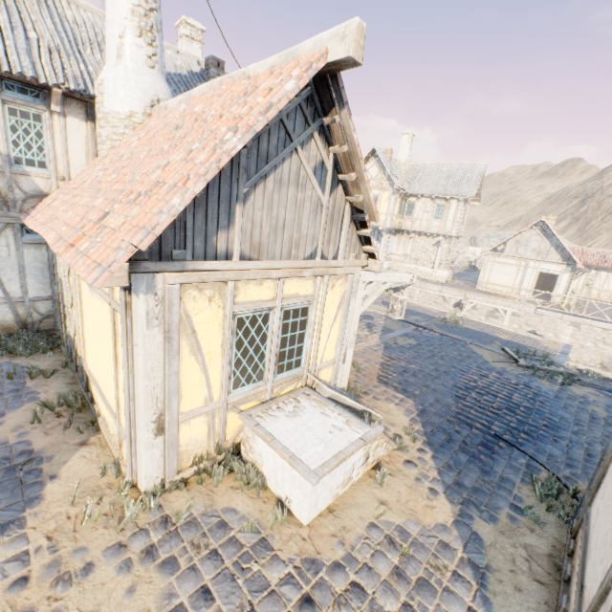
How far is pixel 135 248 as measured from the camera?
2.87 meters

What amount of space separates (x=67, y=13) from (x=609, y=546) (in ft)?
47.7

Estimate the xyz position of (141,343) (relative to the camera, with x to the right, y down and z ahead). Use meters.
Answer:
(-1.85, 0.42, 3.44)

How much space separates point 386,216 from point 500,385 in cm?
1922

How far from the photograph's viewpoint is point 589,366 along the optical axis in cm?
1941

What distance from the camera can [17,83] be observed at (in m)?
6.48

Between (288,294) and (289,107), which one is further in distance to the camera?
(288,294)

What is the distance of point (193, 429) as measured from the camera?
428 cm

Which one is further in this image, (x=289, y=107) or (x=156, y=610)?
(x=289, y=107)

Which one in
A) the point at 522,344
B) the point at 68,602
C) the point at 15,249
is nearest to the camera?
the point at 68,602

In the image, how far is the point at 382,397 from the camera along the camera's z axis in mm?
7172

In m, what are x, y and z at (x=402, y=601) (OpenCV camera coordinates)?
(1.02, 3.14, 3.26)

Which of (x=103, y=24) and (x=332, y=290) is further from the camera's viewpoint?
(x=103, y=24)

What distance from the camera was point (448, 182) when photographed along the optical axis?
83.8 feet

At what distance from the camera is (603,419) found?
747 cm

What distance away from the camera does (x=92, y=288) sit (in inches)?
183

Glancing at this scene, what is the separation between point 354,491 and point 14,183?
9.39 m

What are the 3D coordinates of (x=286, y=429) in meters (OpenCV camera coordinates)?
(-0.29, 1.84, 4.54)

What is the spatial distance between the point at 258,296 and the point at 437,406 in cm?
518

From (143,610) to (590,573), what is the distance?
4256 millimetres

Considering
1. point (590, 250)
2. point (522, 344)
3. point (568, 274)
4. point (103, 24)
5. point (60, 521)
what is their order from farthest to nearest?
point (590, 250), point (568, 274), point (522, 344), point (103, 24), point (60, 521)

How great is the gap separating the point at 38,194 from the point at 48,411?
5145 mm

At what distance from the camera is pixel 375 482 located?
15.2ft
